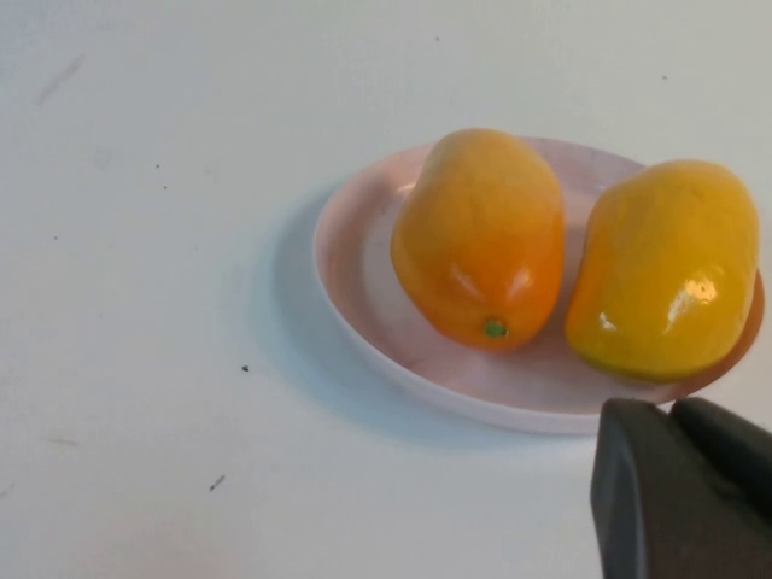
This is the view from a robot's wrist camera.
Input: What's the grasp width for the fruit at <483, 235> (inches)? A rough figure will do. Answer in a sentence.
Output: The physical width of the fruit at <483, 235> comes out to 3 inches.
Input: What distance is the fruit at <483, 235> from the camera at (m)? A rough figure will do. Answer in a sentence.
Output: The camera is separated from the fruit at <483, 235> by 0.26 meters.
